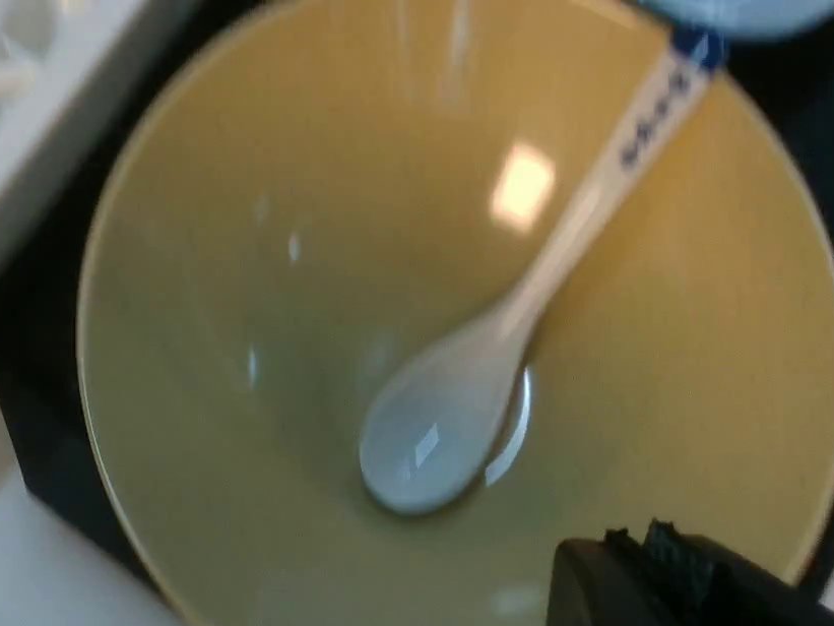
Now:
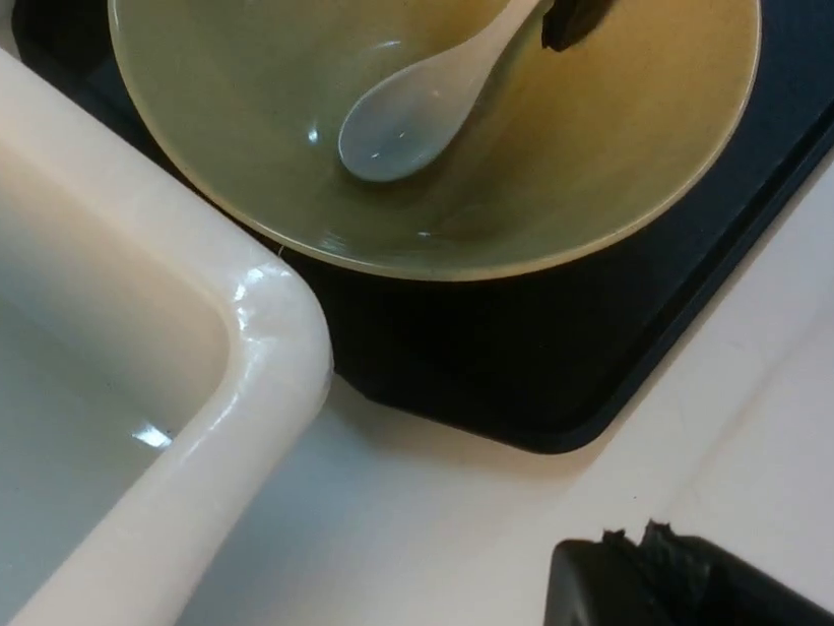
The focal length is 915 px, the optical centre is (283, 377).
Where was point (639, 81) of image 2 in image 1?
[704, 406]
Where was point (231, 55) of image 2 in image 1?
[228, 395]
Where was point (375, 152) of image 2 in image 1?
[404, 472]
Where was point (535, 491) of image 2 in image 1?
out of view
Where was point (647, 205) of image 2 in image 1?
hidden
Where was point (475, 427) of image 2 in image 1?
out of view
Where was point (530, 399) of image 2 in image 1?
out of view
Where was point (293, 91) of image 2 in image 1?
[301, 407]
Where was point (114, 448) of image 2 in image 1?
out of view
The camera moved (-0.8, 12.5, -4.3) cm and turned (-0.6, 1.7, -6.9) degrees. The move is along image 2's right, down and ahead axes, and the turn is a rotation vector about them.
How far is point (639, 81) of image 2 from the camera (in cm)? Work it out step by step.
In image 1: (704, 406)
Lens distortion: small
With the camera's turn undone = (704, 406) rotated by (0.6, -1.7, 6.9) degrees = (666, 444)
Parallax in y = 444 − 81 = 363 px
Pixels from centre = 444 − 377 = 67 px
Depth = (focal length × move down − pixels from centre × move ahead) / parallax = (915 × 12.5 − 67 × (-4.3)) / 363 = (11437.5 − (-288.1)) / 363 = 11725.6 / 363 = 32.3 cm
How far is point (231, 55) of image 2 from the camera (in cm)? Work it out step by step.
In image 1: (228, 395)
Lens distortion: small
With the camera's turn undone = (228, 395) rotated by (0.6, -1.7, 6.9) degrees = (200, 377)
Parallax in y = 377 − 55 = 322 px
Pixels from centre = 377 − 377 = 0 px
Depth = (focal length × move down − pixels from centre × move ahead) / parallax = (915 × 12.5 − 0 × (-4.3)) / 322 = (11437.5 − 0) / 322 = 11437.5 / 322 = 35.5 cm
